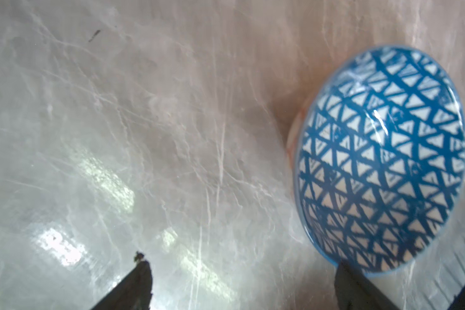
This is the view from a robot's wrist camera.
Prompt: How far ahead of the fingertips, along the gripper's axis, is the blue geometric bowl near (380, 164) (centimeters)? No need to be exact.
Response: About 8 cm, forward only.

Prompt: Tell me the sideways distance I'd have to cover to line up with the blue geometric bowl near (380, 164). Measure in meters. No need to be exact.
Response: Probably 0.11 m to the right.

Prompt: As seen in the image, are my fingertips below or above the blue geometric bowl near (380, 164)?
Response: The fingertips appear below the blue geometric bowl near (380, 164) in the image.

